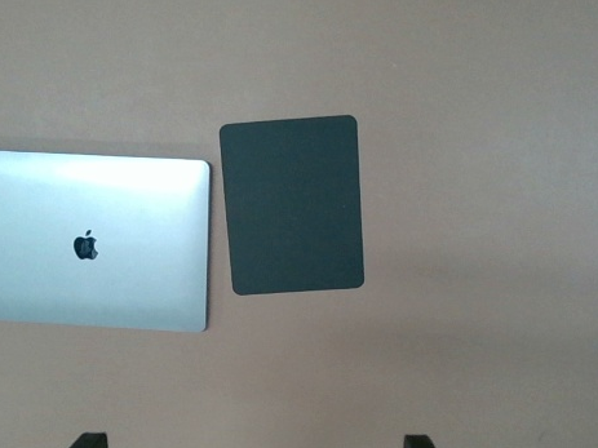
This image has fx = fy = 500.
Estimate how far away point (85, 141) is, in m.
0.602
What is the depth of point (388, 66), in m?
0.582
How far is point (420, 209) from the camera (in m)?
0.608
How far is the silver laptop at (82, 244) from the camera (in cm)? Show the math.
Physical span ≈ 20.9 cm
Opposite edges: (79, 323), (87, 156)
Span in pixels = √((87 − 79)² + (323 − 156)²) = 167 px
Distance = focal length × physical span ÷ span in pixels = 500 × 20.9 ÷ 167 = 62.6 cm
